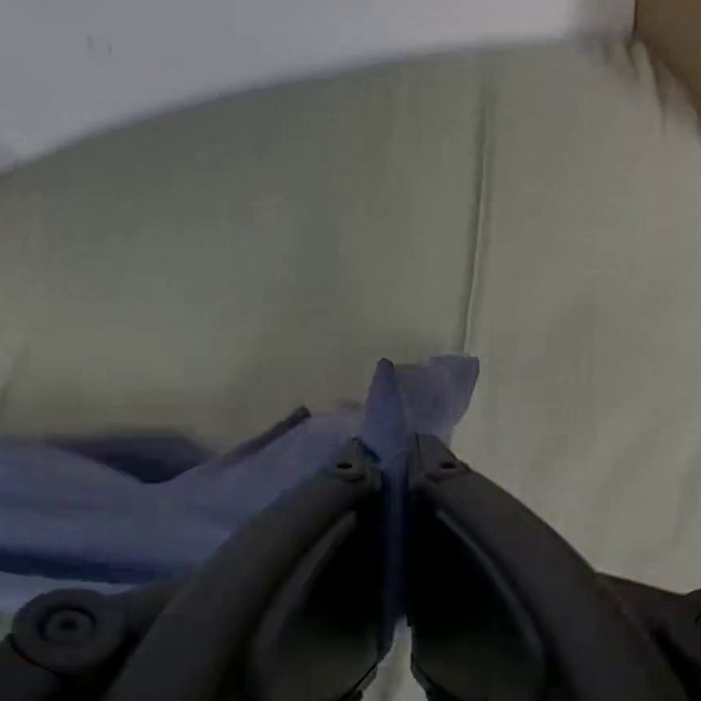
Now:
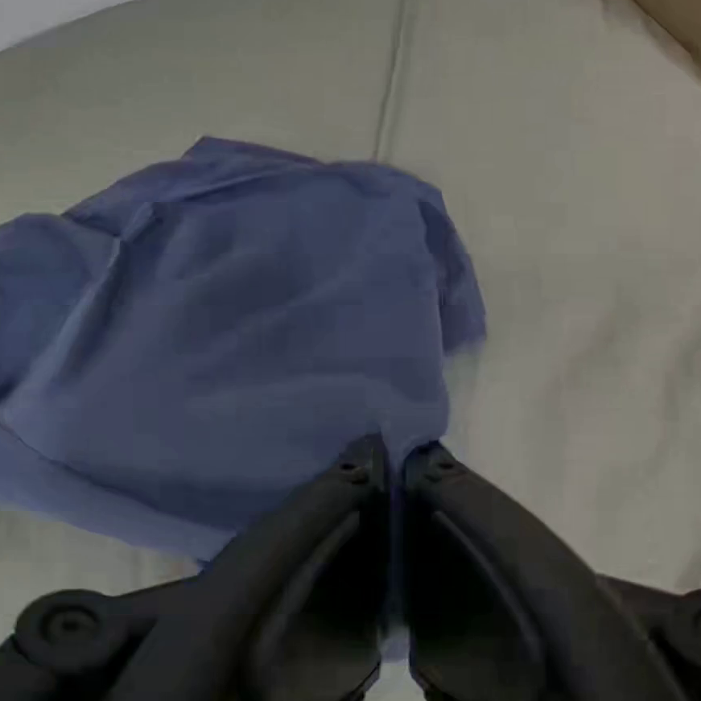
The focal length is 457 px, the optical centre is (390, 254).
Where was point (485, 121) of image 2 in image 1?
[557, 248]
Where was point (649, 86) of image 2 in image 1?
[698, 198]
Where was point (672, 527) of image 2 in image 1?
[681, 583]
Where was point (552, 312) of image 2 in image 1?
[604, 423]
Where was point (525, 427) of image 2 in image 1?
[579, 511]
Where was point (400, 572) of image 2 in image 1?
on the gripper
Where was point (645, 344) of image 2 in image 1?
[674, 446]
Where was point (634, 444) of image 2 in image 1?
[658, 523]
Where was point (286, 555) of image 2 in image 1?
on the gripper
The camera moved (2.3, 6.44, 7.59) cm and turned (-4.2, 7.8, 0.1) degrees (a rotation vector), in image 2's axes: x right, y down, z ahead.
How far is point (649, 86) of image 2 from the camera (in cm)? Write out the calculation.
In image 1: (698, 198)
Lens distortion: too large to triangulate
Estimated depth ≈ 35.6 cm
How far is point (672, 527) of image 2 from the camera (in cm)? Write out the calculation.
In image 1: (681, 583)
Lens distortion: too large to triangulate
Estimated depth ≈ 15.9 cm
